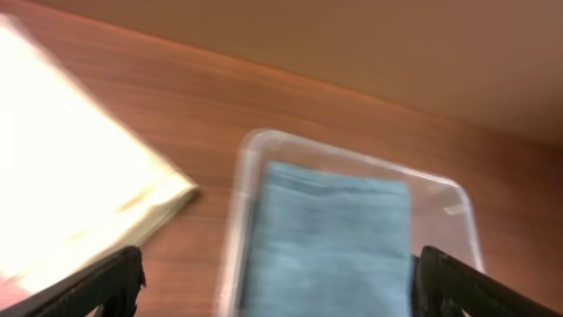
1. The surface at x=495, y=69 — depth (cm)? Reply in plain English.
The surface at x=495, y=69 sits 49.7 cm from the camera.
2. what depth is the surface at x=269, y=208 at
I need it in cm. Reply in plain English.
Along the camera's viewing axis, the surface at x=269, y=208 is 27.6 cm out.
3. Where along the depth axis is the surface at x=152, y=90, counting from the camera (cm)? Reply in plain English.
Seen from the camera, the surface at x=152, y=90 lies at a depth of 41.7 cm.
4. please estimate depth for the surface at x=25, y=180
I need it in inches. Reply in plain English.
In camera coordinates, the surface at x=25, y=180 has a depth of 10.9 in.
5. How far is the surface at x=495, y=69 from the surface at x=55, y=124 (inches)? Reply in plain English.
The 3D distance between the surface at x=495, y=69 and the surface at x=55, y=124 comes to 26.1 in.
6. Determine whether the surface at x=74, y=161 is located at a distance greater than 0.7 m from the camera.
no
